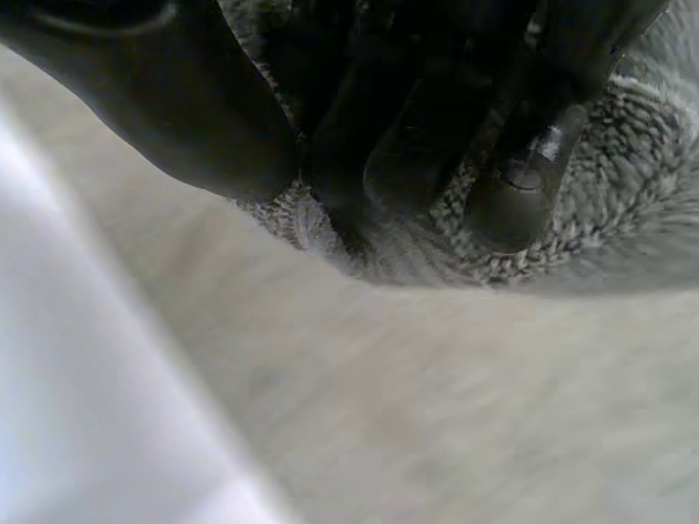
the spot at x=363, y=469 or the spot at x=104, y=519 nearer to camera the spot at x=104, y=519
Depth of the spot at x=676, y=491 from the viewer? Roughly is fine. 0.52 m
Ranking the spot at x=57, y=330 and the spot at x=283, y=437 by distance from the camera, which comes out farther? the spot at x=283, y=437
Depth of the spot at x=86, y=426 from the viewer? Roughly is fine. 0.46 m
How far away does the spot at x=102, y=253 sit from the point where this was shot? Roughly is fine. 0.66 m
